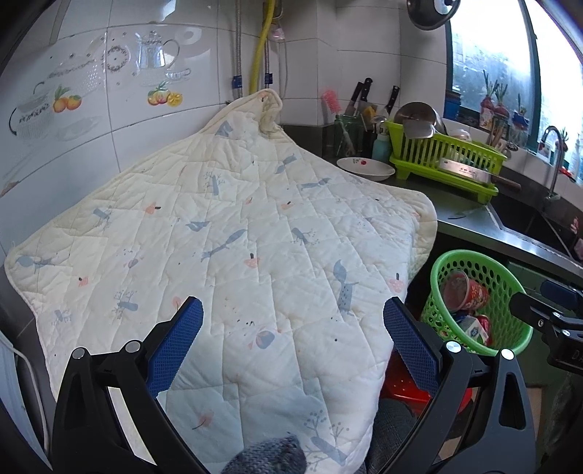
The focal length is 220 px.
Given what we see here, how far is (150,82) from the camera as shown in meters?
0.34

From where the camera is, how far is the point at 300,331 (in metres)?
0.23

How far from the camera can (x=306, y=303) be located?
0.876ft

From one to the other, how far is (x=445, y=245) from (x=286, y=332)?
463mm

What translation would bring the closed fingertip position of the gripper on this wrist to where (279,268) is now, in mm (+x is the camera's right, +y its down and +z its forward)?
(-19, 13, 187)

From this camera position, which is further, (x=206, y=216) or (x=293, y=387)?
(x=206, y=216)

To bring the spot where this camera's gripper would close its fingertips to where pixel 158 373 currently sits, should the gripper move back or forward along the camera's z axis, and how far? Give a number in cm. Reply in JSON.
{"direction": "back", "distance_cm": 7.0}

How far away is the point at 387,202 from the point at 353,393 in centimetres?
41.4

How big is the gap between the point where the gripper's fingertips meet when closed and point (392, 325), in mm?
60

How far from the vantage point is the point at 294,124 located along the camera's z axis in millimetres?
799

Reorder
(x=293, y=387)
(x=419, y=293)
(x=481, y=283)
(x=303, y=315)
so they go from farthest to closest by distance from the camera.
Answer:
(x=419, y=293) → (x=481, y=283) → (x=303, y=315) → (x=293, y=387)

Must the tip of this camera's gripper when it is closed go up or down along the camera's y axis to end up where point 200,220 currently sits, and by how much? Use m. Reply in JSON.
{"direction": "up", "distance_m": 0.065}

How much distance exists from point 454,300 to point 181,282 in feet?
1.69

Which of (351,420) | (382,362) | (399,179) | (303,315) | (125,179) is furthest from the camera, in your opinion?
(399,179)

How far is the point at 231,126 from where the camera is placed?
0.49 metres

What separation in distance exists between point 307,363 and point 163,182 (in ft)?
1.47

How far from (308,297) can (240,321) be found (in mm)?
89

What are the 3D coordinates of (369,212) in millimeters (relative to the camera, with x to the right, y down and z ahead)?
(159, -49, 449)

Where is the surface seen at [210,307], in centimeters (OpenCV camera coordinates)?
(-10.4, 9.0, 25.9)

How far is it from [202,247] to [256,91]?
0.55 meters

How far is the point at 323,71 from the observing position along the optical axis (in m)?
0.68

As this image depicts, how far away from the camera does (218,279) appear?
29.9 cm

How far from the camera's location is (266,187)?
21.14 inches

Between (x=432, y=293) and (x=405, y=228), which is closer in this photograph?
(x=432, y=293)

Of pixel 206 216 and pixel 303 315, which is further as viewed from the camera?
pixel 206 216

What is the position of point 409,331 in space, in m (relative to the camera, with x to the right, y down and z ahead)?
(0.049, 0.041, 0.081)

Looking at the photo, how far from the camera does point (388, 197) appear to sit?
50.8 cm
